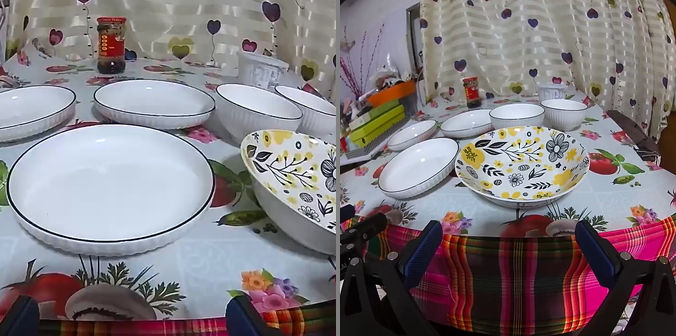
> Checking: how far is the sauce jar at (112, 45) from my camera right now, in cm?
Roughly 59.2 centimetres.
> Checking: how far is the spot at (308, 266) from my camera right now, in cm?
Roughly 20.6 centimetres.
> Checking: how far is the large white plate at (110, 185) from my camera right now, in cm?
Roughly 26.1 centimetres.
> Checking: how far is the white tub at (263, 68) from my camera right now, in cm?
Roughly 54.9 centimetres.
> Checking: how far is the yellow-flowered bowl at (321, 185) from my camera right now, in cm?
Roughly 29.9 centimetres.
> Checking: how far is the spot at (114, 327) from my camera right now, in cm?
Roughly 14.7 centimetres.
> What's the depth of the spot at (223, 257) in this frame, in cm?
Looks like 20.6 centimetres.
